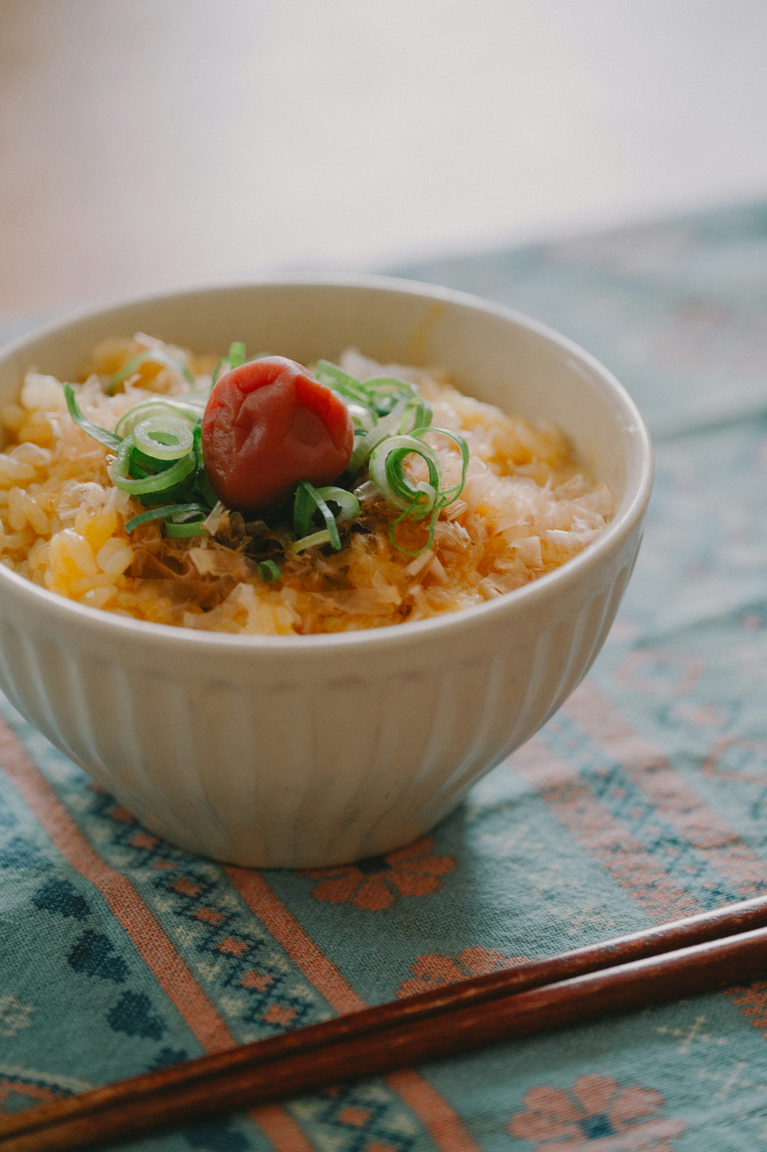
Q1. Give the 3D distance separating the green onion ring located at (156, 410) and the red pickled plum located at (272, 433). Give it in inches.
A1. 1.4

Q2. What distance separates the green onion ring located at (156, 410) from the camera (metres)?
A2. 0.310

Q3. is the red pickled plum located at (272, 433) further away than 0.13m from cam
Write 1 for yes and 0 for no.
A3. 1

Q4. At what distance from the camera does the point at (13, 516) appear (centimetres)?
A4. 30.3

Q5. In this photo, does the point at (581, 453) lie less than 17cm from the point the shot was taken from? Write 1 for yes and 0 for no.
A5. 0

